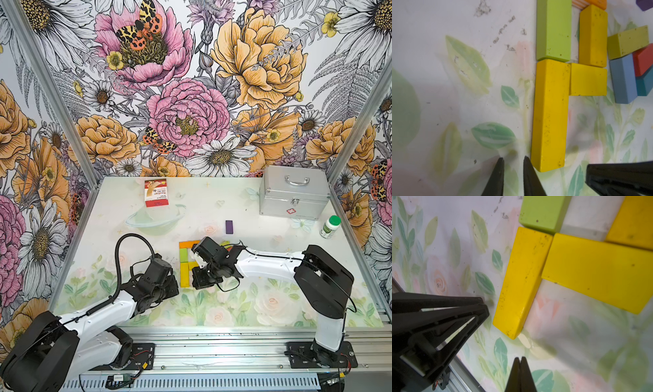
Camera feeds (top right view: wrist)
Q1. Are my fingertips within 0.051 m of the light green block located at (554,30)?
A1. no

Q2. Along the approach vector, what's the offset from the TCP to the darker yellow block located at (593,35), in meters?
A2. about 0.076 m

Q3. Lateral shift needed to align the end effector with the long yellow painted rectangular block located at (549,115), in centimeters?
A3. 3.0 cm to the right

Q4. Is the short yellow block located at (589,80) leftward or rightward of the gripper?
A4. right

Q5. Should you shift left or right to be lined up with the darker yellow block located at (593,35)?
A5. right

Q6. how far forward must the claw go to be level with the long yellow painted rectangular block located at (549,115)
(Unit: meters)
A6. about 0.020 m

